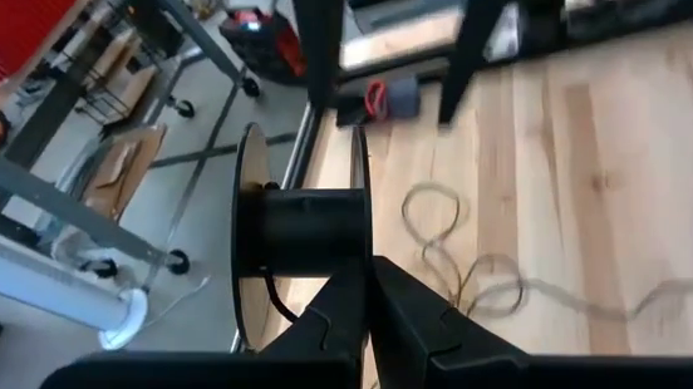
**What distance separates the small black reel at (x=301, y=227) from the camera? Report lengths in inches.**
4.6 inches or so.

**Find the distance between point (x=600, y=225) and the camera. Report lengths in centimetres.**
Approximately 42.0 centimetres.

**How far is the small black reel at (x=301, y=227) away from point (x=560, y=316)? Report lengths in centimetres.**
Roughly 36.3 centimetres.

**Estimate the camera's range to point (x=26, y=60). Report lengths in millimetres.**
Somewhere near 1169 millimetres.

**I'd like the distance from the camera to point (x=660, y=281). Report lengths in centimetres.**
It's 37.0 centimetres away.

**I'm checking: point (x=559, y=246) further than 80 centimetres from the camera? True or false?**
False.

